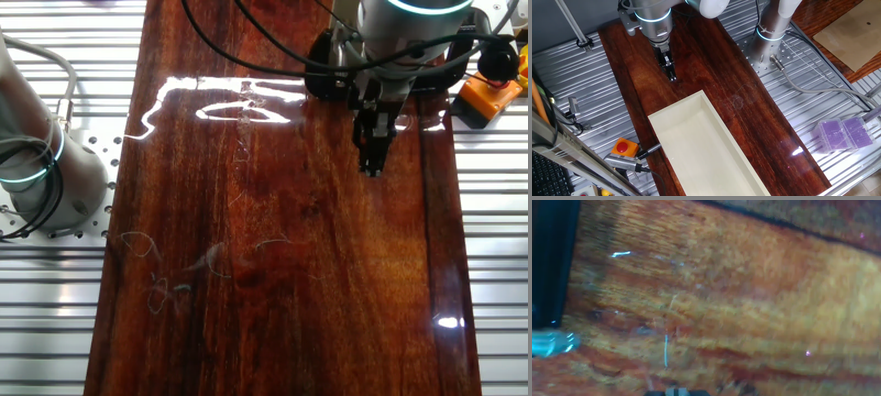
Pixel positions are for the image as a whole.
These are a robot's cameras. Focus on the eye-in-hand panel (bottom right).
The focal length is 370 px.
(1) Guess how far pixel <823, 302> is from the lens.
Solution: The camera is 0.432 m from pixel <823, 302>.
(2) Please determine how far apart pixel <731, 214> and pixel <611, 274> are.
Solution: Somewhere around 0.155 m.
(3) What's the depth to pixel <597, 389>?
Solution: Close to 0.427 m.
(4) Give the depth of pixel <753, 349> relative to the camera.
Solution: Depth: 0.432 m.
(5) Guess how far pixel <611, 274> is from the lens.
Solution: I'd say 0.421 m.
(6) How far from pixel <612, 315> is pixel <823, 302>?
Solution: 0.241 m
